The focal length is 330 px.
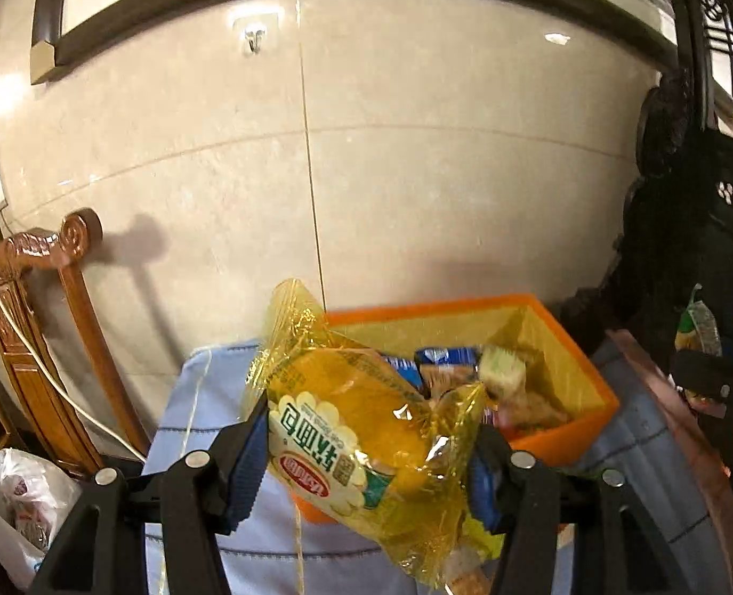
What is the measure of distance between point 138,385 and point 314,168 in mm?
601

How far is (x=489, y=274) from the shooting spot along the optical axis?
491mm

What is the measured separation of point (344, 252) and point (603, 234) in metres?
0.446

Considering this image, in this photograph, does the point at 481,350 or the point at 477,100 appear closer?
the point at 477,100

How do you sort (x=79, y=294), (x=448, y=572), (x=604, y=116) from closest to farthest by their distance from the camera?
1. (x=448, y=572)
2. (x=79, y=294)
3. (x=604, y=116)

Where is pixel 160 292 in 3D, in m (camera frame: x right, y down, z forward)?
(-0.341, -0.012, 0.468)

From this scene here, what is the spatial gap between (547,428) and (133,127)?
0.663 metres

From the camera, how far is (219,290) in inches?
18.74

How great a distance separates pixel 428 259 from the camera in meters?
0.472

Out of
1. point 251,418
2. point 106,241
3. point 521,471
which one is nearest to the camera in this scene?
point 521,471

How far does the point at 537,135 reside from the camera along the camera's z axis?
0.372 metres

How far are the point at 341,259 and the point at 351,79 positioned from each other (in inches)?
9.73

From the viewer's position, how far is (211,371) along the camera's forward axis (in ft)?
1.554

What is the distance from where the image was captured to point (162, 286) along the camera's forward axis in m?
0.463

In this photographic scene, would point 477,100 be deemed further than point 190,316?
No

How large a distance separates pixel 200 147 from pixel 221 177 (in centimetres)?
5.3

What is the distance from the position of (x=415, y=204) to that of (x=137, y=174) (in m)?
0.399

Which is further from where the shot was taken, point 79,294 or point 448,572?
point 79,294

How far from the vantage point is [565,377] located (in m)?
0.348

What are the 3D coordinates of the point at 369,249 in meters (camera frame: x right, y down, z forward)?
(0.005, -0.067, 0.458)

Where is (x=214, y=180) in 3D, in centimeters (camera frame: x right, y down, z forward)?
(-20.1, -15.8, 38.5)

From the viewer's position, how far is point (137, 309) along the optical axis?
1.581 feet

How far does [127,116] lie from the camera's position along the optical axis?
12.33 inches
